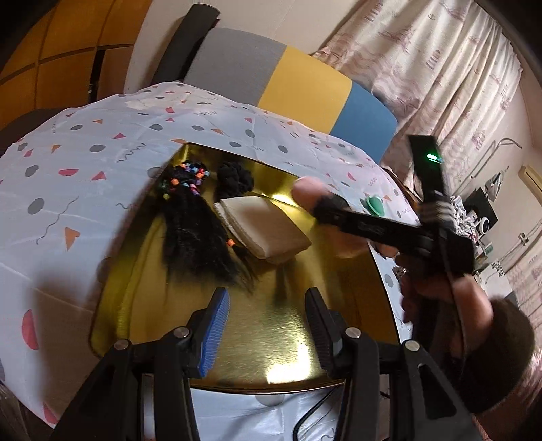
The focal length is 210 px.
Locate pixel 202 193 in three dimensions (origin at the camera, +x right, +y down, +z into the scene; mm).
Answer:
(-88, -60, 273)

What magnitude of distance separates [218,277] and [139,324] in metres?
0.093

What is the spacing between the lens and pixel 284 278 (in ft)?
0.790

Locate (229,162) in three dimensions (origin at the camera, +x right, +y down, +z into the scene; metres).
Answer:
(-0.050, -0.103, 0.274)

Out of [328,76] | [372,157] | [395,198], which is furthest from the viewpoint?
[372,157]

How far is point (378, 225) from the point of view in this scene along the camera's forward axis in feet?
0.476

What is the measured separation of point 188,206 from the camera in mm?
196

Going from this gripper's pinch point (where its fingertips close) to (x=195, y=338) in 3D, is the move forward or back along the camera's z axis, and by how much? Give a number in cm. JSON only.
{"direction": "back", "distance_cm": 5.6}

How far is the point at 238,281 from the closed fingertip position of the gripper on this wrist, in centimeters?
8.7

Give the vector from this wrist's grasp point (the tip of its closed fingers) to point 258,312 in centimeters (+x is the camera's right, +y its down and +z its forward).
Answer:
(-0.7, 4.1, 6.8)

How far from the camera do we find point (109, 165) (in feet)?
0.775

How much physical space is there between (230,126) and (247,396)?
54.8 centimetres

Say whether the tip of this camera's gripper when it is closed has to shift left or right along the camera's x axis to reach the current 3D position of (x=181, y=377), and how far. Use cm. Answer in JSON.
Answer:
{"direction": "left", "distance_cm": 2.7}

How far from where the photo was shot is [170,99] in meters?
0.506

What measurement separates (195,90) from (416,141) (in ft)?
2.516

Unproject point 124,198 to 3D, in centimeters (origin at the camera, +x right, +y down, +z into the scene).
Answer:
(-17.8, -4.8, 21.6)

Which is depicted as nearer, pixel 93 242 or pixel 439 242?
pixel 439 242

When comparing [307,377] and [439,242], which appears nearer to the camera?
[439,242]

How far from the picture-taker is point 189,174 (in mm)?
239

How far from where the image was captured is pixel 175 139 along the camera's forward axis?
0.347 m

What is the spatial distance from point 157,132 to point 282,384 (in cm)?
45.5

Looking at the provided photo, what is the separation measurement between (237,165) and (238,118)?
1.111ft

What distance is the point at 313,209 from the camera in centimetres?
23.7

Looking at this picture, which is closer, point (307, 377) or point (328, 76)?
point (307, 377)

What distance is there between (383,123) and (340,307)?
44.83 inches

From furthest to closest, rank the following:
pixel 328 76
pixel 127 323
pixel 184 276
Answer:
pixel 328 76 → pixel 184 276 → pixel 127 323

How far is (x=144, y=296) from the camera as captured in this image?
0.516 feet
